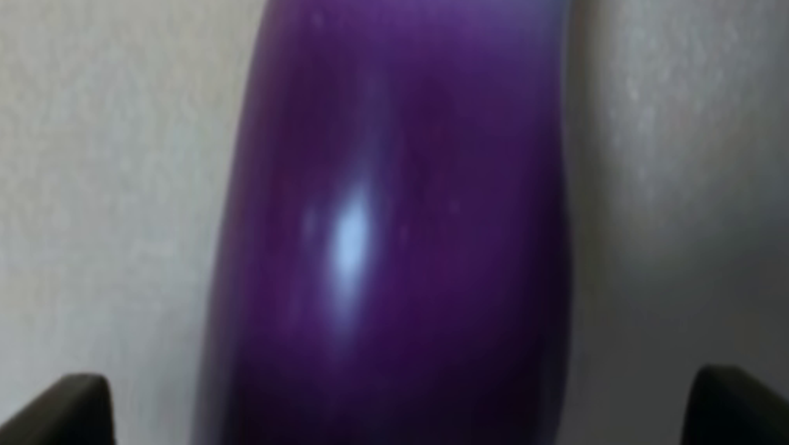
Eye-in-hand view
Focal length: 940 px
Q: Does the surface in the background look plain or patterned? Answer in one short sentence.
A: It looks mostly plain, with a faint mottled, speckled texture.
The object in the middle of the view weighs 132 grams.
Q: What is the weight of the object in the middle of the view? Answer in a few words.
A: 132 grams
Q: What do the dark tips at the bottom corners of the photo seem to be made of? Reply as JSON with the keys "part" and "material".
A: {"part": "dark tips at the bottom corners", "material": "possibly black rubber or plastic"}
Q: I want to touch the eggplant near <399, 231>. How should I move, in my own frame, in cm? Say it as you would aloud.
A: Zero centimetres right / three centimetres up / zero centimetres back
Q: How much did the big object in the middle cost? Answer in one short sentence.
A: The photo can't show what it cost, so I can't tell.
